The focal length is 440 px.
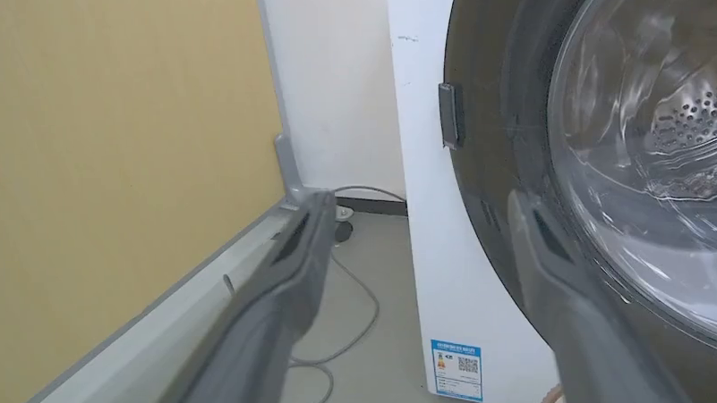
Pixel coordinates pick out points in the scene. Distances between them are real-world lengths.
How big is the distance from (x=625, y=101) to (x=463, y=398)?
467 mm

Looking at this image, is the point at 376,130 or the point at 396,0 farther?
the point at 376,130

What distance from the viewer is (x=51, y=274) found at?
28.26 inches

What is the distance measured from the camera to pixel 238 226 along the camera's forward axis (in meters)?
1.069

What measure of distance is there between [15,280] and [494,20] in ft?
2.352

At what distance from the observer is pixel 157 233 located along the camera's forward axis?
0.876 m

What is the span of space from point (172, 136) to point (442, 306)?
23.85 inches

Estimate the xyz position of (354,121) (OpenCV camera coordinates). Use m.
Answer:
(-0.010, -0.199, 1.099)

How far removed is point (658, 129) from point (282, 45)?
0.889 m

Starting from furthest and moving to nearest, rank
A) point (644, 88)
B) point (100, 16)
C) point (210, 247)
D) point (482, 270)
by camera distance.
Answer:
point (210, 247) → point (100, 16) → point (482, 270) → point (644, 88)

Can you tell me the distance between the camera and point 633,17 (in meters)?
0.337

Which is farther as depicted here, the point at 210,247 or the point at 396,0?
the point at 210,247

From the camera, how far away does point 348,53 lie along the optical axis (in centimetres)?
101.6

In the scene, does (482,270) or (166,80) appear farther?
(166,80)

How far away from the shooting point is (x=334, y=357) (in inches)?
31.38

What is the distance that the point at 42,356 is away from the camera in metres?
0.723

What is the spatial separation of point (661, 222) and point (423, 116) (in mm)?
271

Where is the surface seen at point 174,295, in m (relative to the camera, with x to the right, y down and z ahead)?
(-0.364, 0.186, 0.949)

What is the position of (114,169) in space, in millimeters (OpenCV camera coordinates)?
(-396, -54, 779)

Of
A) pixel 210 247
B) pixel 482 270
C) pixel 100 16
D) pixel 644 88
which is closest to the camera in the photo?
pixel 644 88

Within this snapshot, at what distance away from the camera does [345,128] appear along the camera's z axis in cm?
111.9

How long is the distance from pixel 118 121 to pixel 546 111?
26.82 inches

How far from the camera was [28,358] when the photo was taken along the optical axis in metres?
0.707
